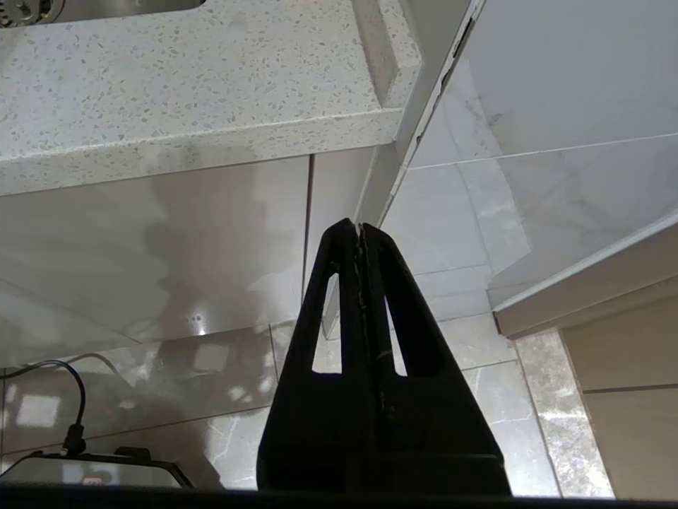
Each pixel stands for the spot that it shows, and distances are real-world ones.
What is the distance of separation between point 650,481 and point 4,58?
1160 mm

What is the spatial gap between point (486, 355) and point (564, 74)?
83.6cm

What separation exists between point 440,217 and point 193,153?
275 mm

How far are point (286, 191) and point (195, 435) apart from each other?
0.732 m

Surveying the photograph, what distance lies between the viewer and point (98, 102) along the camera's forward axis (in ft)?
0.881

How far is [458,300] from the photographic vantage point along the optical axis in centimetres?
86.5

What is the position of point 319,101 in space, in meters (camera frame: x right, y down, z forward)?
(-0.012, -0.094, 0.278)

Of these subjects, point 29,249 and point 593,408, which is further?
point 593,408

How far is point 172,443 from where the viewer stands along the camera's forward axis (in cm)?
91.4

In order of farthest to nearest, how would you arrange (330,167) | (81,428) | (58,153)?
(81,428), (330,167), (58,153)

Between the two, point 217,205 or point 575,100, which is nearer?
point 575,100

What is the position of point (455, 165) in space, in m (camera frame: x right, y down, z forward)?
(0.092, -0.070, 0.367)

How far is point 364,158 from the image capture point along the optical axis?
1.143 ft

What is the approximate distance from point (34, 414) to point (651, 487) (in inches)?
48.56

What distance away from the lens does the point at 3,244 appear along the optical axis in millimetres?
380

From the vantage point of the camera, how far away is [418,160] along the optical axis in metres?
0.346

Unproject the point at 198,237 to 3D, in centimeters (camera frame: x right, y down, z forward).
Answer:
(-14.2, -1.7, 45.1)

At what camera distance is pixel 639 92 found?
312 millimetres

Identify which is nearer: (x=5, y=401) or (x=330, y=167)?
(x=330, y=167)

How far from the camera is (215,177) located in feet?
1.105

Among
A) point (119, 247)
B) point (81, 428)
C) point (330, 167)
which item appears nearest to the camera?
point (330, 167)

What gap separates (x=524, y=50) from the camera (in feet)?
0.824

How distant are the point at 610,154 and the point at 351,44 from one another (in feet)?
0.805
